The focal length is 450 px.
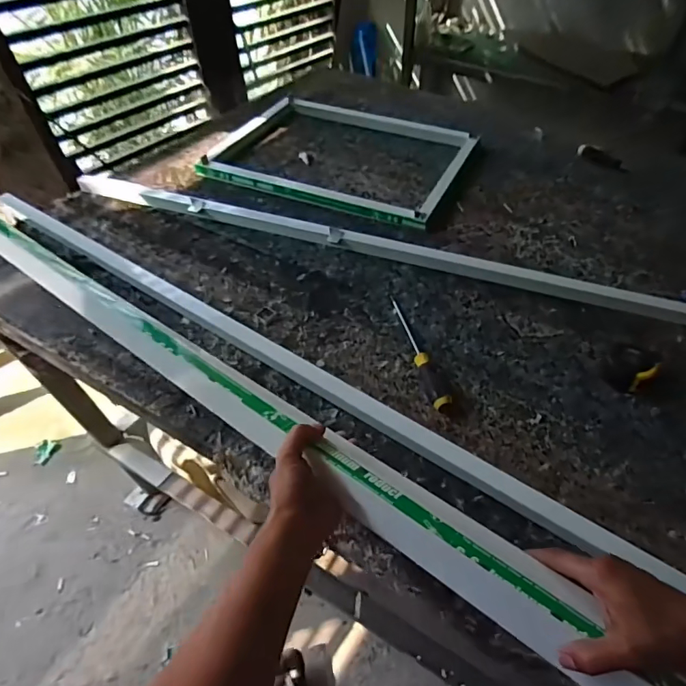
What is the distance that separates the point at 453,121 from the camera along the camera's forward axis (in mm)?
1340

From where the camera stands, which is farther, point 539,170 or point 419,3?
point 419,3

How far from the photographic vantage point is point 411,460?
1.881 feet

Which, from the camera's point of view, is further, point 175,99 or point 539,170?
point 175,99

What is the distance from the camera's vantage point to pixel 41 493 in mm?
1660

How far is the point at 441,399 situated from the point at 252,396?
0.822 feet

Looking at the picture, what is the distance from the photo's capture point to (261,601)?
37.2 cm

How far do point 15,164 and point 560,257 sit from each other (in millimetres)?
1357

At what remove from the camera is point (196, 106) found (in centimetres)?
222.8

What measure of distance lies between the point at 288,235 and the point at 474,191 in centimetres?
42.8

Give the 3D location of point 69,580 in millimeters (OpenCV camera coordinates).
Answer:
(-832, 736, 1444)

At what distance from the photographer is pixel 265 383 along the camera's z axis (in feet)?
2.222

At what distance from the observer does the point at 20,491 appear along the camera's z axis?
1694 mm

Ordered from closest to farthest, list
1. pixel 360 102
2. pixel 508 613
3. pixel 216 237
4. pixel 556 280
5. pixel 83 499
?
1. pixel 508 613
2. pixel 556 280
3. pixel 216 237
4. pixel 360 102
5. pixel 83 499

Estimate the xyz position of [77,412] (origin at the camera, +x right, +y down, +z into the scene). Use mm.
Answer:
(-692, 190, 1271)

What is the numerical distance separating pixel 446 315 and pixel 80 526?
1463 mm

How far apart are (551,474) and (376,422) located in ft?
0.782

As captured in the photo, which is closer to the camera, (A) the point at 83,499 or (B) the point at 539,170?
(B) the point at 539,170

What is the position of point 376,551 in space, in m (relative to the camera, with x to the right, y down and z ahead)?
(0.040, 0.242, 0.505)

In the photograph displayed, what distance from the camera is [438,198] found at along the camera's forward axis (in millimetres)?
941

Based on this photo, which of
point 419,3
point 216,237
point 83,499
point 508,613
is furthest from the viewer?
point 419,3

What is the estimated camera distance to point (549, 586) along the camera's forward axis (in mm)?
370

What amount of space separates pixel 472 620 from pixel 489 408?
0.899 ft
